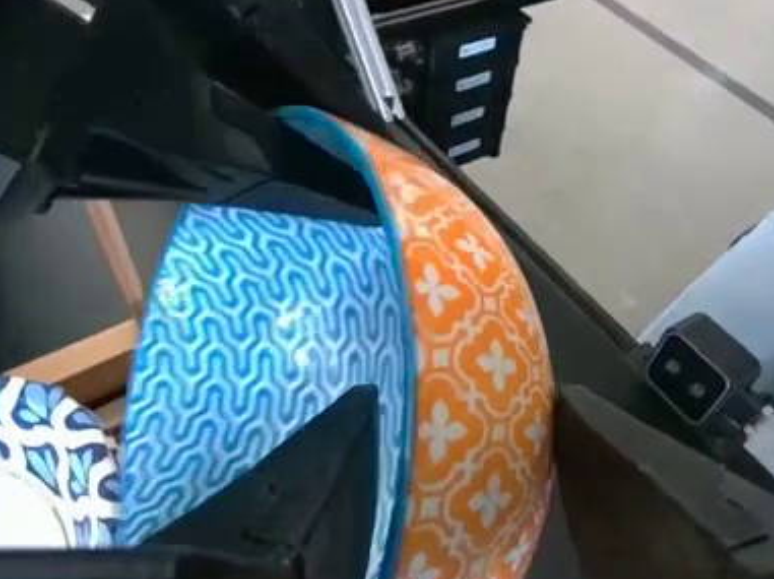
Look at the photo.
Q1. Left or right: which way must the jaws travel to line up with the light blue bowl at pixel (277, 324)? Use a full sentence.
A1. Compared with the jaws, the light blue bowl at pixel (277, 324) is off to the left.

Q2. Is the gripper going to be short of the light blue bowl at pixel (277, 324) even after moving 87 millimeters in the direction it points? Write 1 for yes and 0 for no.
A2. 0

